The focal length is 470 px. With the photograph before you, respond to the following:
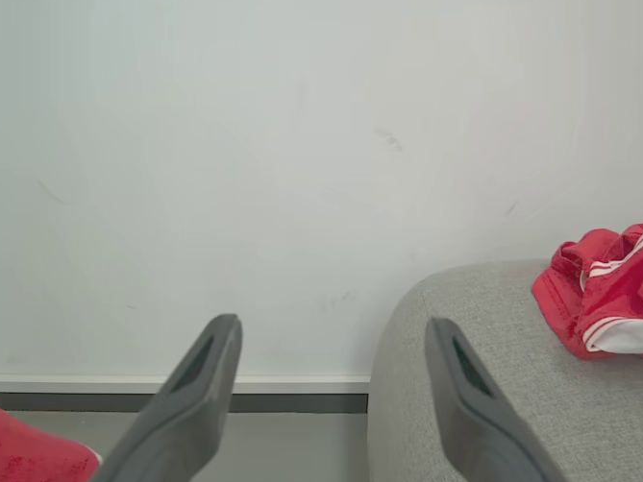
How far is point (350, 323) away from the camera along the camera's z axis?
2.188 ft

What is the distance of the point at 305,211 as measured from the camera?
601 millimetres

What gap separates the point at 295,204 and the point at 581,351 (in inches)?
15.02

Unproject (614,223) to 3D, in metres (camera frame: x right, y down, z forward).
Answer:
(0.380, -0.024, 0.595)

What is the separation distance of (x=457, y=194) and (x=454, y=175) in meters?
0.03

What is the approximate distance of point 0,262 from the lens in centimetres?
63.4

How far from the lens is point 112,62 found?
0.54 metres

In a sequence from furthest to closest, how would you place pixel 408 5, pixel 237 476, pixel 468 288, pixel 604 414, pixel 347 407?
1. pixel 347 407
2. pixel 237 476
3. pixel 408 5
4. pixel 468 288
5. pixel 604 414

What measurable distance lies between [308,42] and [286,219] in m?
0.20

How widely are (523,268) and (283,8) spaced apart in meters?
0.36

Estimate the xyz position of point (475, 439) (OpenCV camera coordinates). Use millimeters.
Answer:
(25, 33, 73)

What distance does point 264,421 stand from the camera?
0.72 metres

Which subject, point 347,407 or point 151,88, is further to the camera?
point 347,407

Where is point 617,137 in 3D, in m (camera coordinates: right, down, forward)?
(0.351, -0.123, 0.554)

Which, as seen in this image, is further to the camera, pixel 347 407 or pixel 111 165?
pixel 347 407

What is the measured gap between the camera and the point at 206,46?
52.9cm

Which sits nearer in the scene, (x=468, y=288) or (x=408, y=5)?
(x=468, y=288)

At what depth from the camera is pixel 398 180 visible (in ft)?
1.91

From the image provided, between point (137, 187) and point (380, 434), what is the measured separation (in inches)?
16.14

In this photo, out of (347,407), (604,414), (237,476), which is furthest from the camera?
(347,407)

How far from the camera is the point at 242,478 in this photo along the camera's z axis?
615mm

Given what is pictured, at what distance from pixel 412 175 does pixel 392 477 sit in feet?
1.18

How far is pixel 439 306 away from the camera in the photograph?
414 mm
